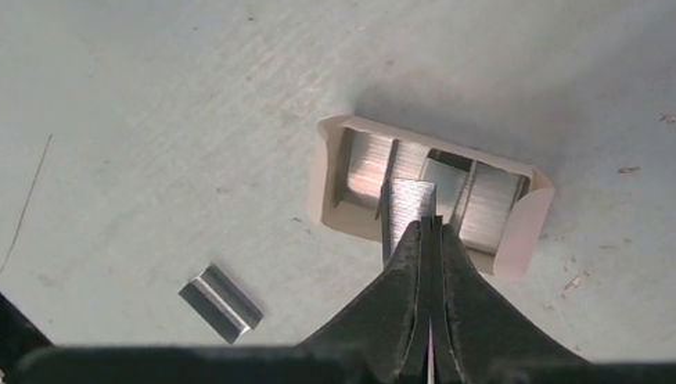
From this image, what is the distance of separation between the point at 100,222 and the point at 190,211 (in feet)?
0.119

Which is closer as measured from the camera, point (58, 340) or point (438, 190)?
point (438, 190)

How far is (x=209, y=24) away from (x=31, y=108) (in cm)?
7.4

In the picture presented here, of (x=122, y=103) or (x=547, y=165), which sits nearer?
(x=547, y=165)

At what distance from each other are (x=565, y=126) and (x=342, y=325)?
97mm

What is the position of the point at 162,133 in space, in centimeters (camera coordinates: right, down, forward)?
(-5.4, -1.8, 19.7)

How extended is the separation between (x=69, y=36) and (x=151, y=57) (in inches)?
1.07

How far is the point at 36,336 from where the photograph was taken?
0.858 ft

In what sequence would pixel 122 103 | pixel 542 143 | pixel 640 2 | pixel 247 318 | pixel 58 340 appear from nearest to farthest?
1. pixel 640 2
2. pixel 542 143
3. pixel 122 103
4. pixel 247 318
5. pixel 58 340

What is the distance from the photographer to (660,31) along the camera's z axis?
0.135 metres

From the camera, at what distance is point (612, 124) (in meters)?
0.149

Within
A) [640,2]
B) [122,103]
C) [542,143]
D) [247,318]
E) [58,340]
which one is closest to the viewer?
[640,2]

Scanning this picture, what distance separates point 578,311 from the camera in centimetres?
17.5

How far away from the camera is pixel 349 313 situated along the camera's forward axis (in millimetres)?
90

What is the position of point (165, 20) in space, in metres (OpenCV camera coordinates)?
(-0.049, -0.050, 0.180)

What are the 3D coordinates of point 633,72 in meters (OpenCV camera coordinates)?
(0.075, -0.030, 0.141)

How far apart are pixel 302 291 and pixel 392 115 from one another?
72mm

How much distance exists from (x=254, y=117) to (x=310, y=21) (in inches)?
1.38

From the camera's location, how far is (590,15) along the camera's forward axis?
14.0 cm

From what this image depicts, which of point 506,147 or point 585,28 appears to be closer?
point 585,28

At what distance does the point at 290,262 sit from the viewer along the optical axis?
203mm

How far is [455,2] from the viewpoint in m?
0.150

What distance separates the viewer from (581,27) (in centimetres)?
14.1
